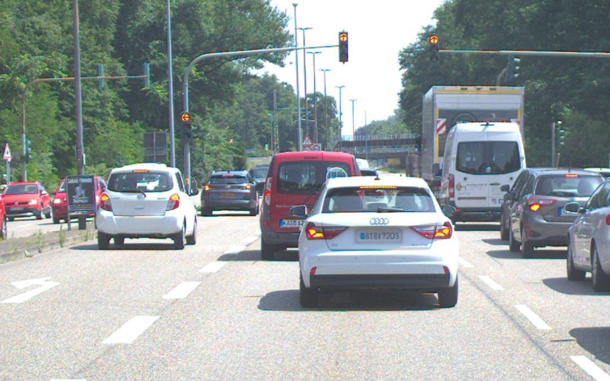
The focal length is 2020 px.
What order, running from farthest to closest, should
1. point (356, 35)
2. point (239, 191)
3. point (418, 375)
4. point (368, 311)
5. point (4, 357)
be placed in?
1. point (356, 35)
2. point (239, 191)
3. point (368, 311)
4. point (4, 357)
5. point (418, 375)

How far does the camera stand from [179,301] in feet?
75.7

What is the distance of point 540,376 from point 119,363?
3281mm

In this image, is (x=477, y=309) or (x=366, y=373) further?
(x=477, y=309)

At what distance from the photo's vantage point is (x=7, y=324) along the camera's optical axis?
765 inches

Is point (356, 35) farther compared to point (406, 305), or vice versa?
point (356, 35)

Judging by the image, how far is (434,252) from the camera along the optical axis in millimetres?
21087

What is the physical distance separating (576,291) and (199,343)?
8562mm

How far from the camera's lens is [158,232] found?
1439 inches

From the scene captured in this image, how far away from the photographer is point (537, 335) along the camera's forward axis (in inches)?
725

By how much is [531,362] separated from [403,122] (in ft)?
136

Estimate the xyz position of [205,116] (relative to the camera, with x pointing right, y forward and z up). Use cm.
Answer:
(-377, 7647, 279)

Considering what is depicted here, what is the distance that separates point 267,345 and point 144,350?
1103mm

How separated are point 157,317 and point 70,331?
1.74 meters

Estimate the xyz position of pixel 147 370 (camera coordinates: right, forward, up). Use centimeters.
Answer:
(-119, 1523, -135)

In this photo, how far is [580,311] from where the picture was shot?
21.3m

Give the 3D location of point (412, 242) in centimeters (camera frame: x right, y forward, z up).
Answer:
(112, 2108, -54)

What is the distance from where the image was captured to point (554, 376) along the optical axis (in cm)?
1490

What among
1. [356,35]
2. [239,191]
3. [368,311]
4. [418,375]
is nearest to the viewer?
[418,375]

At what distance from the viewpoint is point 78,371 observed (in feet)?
49.7

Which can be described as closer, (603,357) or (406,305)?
(603,357)

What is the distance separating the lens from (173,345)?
56.8 feet

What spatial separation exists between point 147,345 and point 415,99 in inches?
1585
